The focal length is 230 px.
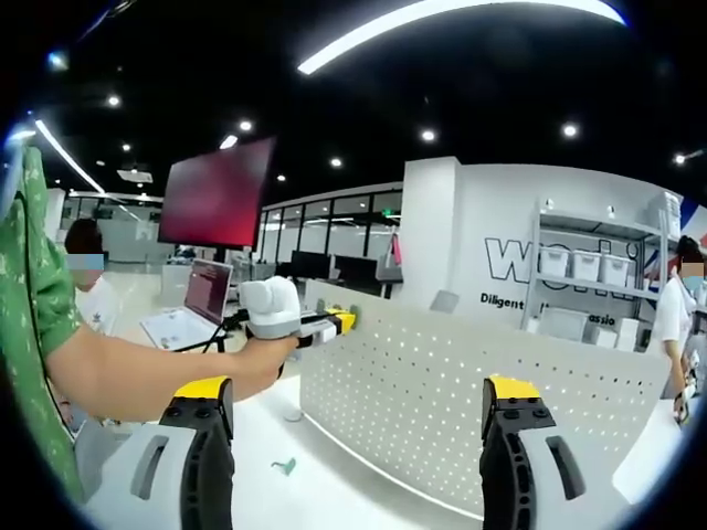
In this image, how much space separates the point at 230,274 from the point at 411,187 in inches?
102.73

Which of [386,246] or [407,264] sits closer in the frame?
[407,264]

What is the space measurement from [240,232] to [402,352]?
54.8 cm

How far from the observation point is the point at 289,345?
29.2 cm

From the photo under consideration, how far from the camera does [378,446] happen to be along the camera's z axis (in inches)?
14.43

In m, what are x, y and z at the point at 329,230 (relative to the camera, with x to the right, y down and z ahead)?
(-0.585, -0.911, 4.893)

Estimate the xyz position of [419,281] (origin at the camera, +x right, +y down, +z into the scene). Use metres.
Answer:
(0.733, 0.095, 2.701)

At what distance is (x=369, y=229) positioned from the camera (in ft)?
13.80

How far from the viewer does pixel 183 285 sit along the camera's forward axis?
126.85 inches

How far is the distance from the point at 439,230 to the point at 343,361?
2417mm

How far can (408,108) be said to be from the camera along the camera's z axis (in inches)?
90.24

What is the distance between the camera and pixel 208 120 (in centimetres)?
234.6

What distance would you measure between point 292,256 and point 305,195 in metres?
2.70

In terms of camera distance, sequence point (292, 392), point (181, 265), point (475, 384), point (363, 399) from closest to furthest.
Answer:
point (475, 384) → point (363, 399) → point (292, 392) → point (181, 265)

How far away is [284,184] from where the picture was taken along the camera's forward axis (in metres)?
5.36

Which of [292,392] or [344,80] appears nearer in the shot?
[292,392]

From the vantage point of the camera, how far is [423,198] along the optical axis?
8.797 ft

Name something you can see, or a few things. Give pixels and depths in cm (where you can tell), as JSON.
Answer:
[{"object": "white bench", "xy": [331, 487]}, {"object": "laptop", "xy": [197, 299], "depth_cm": 79.3}]
